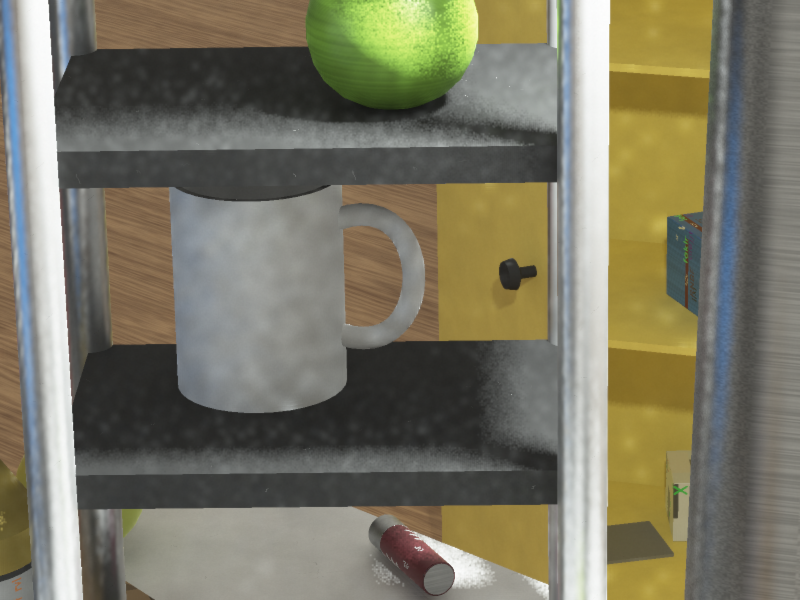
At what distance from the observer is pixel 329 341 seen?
1.387 m

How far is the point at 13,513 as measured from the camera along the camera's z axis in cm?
137.0

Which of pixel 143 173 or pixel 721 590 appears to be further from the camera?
pixel 143 173

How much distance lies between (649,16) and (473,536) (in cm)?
51.1

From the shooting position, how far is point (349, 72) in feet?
4.234

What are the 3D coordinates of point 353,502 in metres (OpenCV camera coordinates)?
(-0.019, 0.084, 1.322)

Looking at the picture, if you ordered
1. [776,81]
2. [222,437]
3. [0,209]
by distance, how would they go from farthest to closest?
[0,209]
[222,437]
[776,81]

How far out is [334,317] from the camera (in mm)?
1387

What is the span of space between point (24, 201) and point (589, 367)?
0.238m

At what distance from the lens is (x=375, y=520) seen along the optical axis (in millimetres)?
1615

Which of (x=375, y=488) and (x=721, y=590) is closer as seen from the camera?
(x=721, y=590)

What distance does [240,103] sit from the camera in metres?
1.330

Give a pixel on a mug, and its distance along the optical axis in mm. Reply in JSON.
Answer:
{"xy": [274, 293], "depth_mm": 1363}

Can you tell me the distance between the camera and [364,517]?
1.659m

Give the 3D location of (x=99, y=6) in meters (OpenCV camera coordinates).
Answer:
(-0.485, -0.474, 5.117)

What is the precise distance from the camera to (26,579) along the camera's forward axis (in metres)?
1.378

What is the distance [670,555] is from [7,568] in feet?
5.813

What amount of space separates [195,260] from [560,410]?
0.179m
